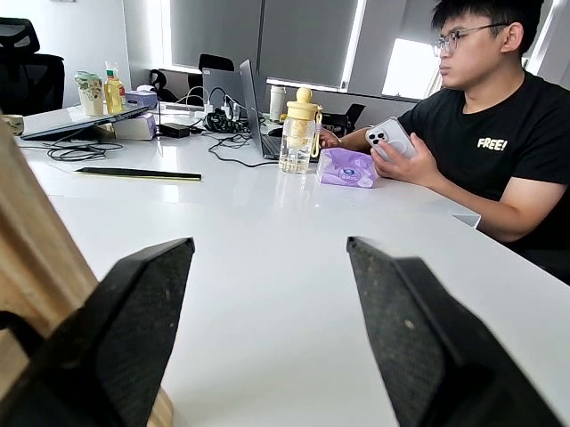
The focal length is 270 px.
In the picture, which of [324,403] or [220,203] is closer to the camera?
[324,403]

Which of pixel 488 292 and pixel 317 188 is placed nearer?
pixel 488 292

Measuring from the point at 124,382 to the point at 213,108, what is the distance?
1.38 m

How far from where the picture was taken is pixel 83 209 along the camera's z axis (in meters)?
0.37

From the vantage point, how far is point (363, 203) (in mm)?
530

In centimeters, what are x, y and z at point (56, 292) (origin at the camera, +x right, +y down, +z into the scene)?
(-5.7, 1.6, 6.9)

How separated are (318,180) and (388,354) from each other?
0.59m

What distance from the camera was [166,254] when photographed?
3.22 inches

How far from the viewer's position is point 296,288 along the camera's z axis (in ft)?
0.91

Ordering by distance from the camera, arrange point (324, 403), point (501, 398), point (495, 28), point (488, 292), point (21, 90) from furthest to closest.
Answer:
point (21, 90), point (495, 28), point (488, 292), point (324, 403), point (501, 398)

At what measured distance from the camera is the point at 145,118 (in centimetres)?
75.0

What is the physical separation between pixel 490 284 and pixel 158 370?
0.38 meters

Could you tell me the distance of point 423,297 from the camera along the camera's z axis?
0.06 meters

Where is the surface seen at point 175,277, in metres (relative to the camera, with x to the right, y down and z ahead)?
(-0.033, 0.016, 0.088)

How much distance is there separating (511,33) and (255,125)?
63.0 centimetres

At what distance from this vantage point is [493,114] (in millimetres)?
653

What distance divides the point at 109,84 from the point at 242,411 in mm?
1141

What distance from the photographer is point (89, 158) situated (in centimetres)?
57.0

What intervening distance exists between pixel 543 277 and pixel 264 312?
0.38 metres

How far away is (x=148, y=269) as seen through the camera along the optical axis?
7.3cm

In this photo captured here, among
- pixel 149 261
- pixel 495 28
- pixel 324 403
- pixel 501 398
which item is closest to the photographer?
pixel 501 398

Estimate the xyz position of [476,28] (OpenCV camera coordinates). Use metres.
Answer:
(0.443, -0.444, 0.593)

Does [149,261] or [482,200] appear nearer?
[149,261]
